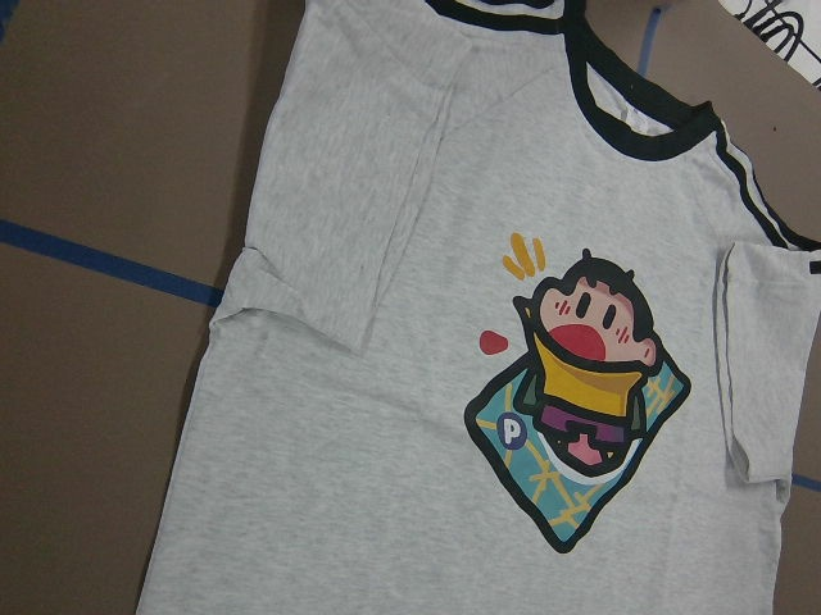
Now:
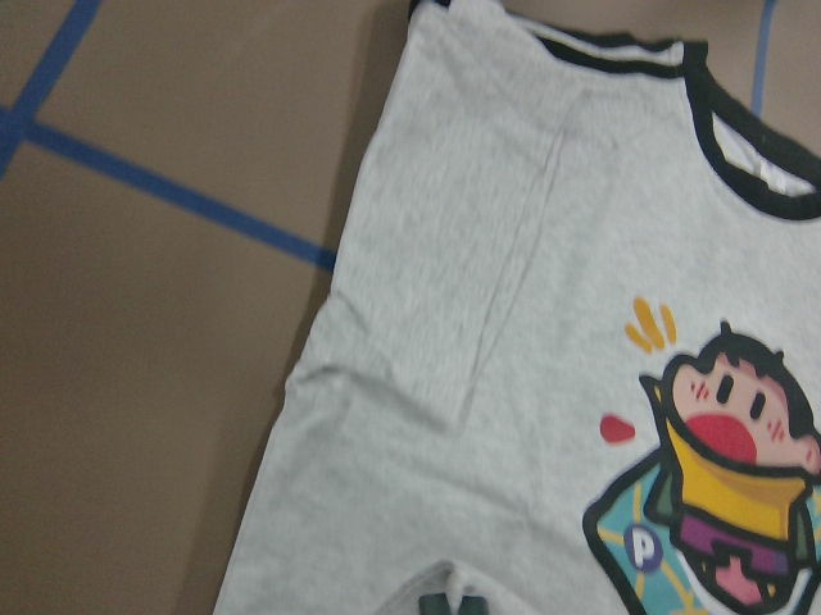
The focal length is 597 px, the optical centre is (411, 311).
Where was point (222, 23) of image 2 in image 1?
[119, 87]
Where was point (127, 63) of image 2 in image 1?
[23, 139]
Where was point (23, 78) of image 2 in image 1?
out of view
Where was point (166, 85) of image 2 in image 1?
[65, 160]
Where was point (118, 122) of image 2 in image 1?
[20, 204]
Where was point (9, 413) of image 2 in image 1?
out of view
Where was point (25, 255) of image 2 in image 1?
out of view
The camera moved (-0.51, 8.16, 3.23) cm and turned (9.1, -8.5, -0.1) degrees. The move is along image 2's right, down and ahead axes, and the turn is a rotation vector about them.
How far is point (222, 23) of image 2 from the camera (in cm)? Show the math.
In image 1: (119, 87)
Lens distortion: small
Corrected for the turn = (119, 87) rotated by (-9.1, 8.5, 0.1) degrees = (232, 199)
Disparity in y = 199 - 23 = 176 px
Pixels from centre = 199 - 311 = -112 px
Depth = (focal length · move down - pixels from centre · move ahead) / disparity = (597 · 8.16 - (-112) · 3.23) / 176 = (4871.52 - (-361.76)) / 176 = 5233.28 / 176 = 29.7 cm
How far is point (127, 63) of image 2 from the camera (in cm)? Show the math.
In image 1: (23, 139)
Lens distortion: small
Corrected for the turn = (23, 139) rotated by (-9.1, 8.5, 0.1) degrees = (148, 247)
Disparity in y = 247 - 63 = 184 px
Pixels from centre = 247 - 311 = -64 px
Depth = (focal length · move down - pixels from centre · move ahead) / disparity = (597 · 8.16 - (-64) · 3.23) / 184 = (4871.52 - (-206.72)) / 184 = 5078.24 / 184 = 27.6 cm
